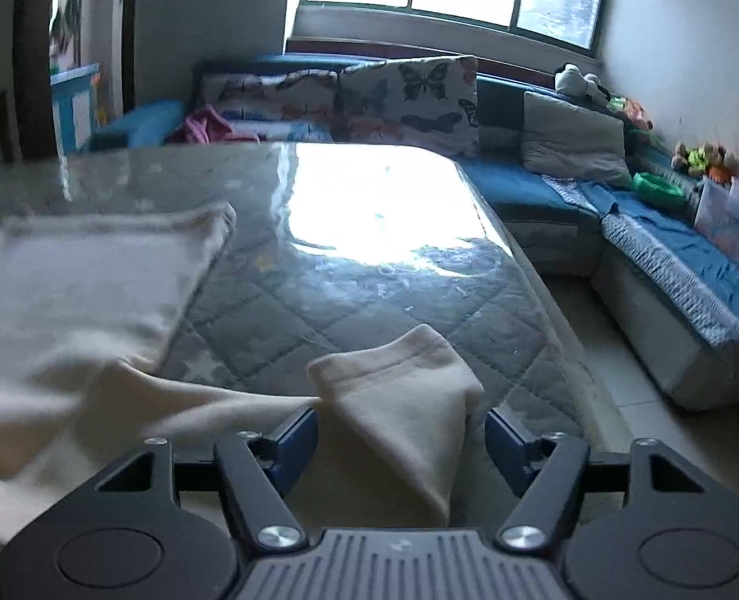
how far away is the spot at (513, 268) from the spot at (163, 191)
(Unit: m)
0.350 meters

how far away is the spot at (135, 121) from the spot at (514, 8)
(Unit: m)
2.389 meters

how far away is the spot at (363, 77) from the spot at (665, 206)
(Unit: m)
1.451 meters

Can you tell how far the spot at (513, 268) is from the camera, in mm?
321 millimeters

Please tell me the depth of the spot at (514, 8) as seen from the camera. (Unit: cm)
216.3 centimeters

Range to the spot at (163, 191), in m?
0.391 meters

